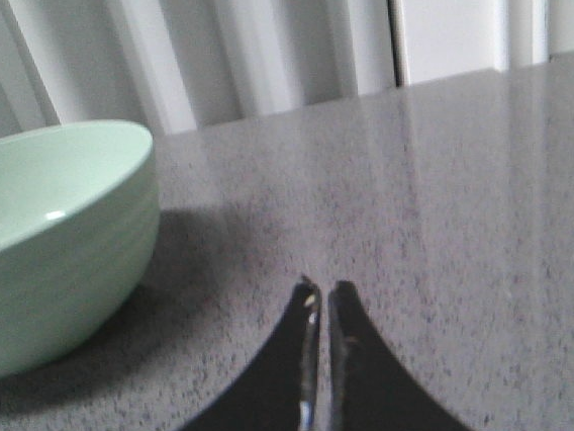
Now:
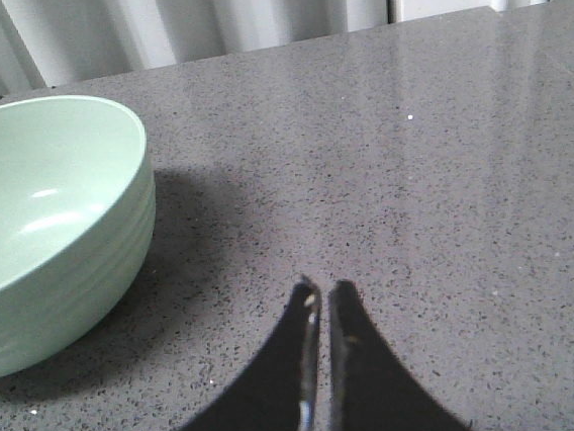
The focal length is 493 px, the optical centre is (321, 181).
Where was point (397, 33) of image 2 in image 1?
[405, 93]
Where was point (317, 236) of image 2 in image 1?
[323, 255]
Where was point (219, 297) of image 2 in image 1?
[219, 313]
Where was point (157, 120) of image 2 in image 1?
[172, 172]
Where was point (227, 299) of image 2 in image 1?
[227, 315]
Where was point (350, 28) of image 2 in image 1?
[359, 92]
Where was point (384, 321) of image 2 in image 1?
[391, 325]
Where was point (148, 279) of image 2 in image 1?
[148, 301]
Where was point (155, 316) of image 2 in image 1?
[152, 332]
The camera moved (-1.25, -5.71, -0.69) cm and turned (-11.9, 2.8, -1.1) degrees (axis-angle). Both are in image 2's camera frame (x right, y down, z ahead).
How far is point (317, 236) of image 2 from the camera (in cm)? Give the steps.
Same point in image 1: (323, 255)
Lens distortion: small
Without the rotation = (323, 255) rotated by (11.9, -2.8, 1.1) degrees = (298, 152)
Shift in y = 152 - 236 = -84 px
Pixels from centre = 152 - 181 = -29 px
Depth = (focal length · move down - pixels from centre · move ahead) / shift = (493 · (-5.71) - (-29) · (-0.69)) / (-84) = (-2815.03 - 20.01) / (-84) = -2835.04 / (-84) = 33.8 cm
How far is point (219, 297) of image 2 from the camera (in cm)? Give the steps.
Same point in image 1: (219, 313)
Lens distortion: small
Without the rotation = (219, 313) rotated by (11.9, -2.8, 1.1) degrees = (196, 206)
Shift in y = 206 - 297 = -91 px
Pixels from centre = 206 - 181 = 25 px
Depth = (focal length · move down - pixels from centre · move ahead) / shift = (493 · (-5.71) - 25 · (-0.69)) / (-91) = (-2815.03 - (-17.25)) / (-91) = -2797.78 / (-91) = 30.7 cm
